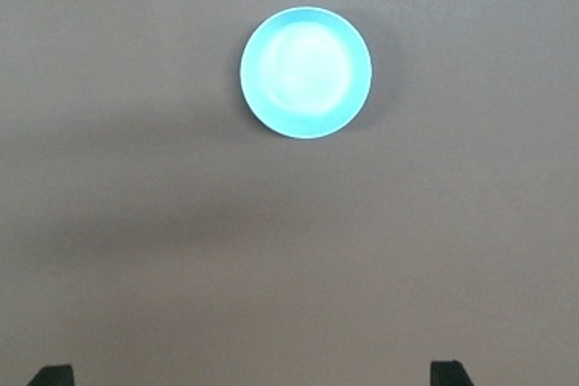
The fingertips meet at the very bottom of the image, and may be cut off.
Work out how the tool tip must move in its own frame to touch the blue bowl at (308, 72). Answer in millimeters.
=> About 30 millimetres right, 89 millimetres up and 437 millimetres forward.
